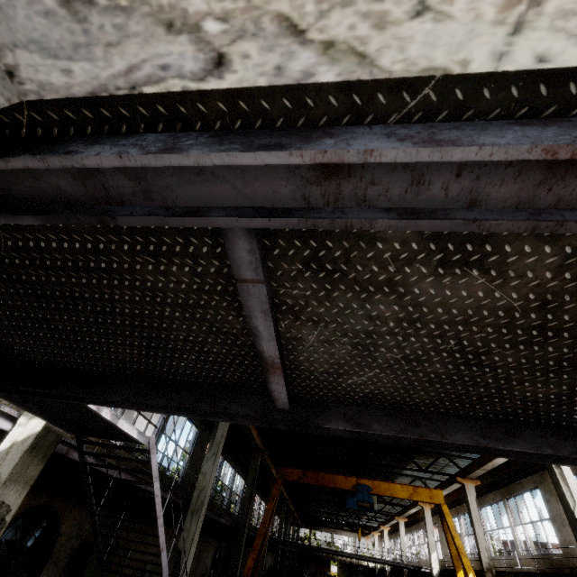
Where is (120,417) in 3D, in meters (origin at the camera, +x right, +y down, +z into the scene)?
(-2.15, 1.66, 3.70)

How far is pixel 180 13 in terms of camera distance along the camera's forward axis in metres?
0.63

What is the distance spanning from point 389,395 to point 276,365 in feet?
2.89

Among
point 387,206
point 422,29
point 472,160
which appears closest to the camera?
point 422,29

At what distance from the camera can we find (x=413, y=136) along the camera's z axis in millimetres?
755

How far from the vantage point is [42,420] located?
430cm

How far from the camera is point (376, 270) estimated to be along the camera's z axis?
1.23 m

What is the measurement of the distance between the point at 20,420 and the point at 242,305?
5159 millimetres

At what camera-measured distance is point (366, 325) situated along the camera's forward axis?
1.51 m

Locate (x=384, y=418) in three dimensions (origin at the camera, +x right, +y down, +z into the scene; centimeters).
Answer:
(73, 99, 219)

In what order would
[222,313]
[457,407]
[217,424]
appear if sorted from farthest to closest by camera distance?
[217,424] → [457,407] → [222,313]

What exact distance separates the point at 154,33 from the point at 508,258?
131cm

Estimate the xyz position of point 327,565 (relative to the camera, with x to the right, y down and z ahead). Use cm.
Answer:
(702, 4961, 5162)

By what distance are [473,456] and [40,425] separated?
23.1 meters

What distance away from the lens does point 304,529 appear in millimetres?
60688

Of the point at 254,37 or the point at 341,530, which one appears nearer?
the point at 254,37

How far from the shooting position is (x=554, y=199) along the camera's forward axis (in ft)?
2.66

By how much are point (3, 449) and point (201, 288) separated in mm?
4938

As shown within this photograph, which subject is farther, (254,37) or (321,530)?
(321,530)

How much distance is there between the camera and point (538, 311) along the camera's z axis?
1.27 meters

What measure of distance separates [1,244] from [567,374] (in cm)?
307

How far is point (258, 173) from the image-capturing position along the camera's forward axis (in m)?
0.88

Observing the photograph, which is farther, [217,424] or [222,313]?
[217,424]
